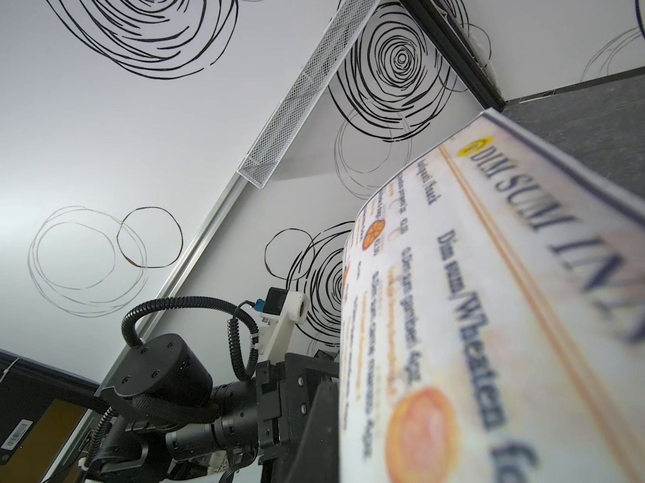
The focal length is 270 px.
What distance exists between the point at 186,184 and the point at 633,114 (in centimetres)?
73.7

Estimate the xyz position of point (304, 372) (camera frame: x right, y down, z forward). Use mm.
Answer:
(-16, 114, 253)

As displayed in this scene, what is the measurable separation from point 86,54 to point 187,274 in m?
0.39

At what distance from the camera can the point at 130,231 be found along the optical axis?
0.56m

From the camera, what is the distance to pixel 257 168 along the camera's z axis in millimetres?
521

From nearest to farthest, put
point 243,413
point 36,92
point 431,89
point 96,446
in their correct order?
point 243,413
point 96,446
point 36,92
point 431,89

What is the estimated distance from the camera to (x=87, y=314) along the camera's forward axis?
0.58m

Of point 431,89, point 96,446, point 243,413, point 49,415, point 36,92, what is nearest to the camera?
point 243,413

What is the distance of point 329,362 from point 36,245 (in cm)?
60.7

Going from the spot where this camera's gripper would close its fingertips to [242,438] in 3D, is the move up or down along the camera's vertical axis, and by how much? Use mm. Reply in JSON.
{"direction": "down", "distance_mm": 124}

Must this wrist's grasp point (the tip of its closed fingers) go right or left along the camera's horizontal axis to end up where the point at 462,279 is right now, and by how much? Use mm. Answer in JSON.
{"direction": "right", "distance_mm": 30}

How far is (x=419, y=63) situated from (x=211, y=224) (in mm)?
562

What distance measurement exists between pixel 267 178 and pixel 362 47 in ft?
1.14

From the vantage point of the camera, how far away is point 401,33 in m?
0.57

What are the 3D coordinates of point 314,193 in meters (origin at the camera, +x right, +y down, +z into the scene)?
(-0.017, -0.102, 0.615)

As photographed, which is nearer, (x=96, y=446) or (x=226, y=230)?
(x=96, y=446)

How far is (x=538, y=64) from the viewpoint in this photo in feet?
1.69

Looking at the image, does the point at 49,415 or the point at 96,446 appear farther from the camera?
the point at 49,415

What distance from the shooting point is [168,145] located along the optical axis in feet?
1.75

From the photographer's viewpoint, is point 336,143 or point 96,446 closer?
point 96,446

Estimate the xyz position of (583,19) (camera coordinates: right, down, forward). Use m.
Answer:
(0.424, -0.336, 0.414)

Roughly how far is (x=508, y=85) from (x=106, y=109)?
82.7 centimetres

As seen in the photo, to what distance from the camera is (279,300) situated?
319 millimetres

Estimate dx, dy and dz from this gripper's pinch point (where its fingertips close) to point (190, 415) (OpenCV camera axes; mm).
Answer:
(-123, 94, 153)

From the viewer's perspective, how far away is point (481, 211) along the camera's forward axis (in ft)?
0.24

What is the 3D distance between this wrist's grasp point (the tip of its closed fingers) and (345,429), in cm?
2.6

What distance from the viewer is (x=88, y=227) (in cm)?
54.0
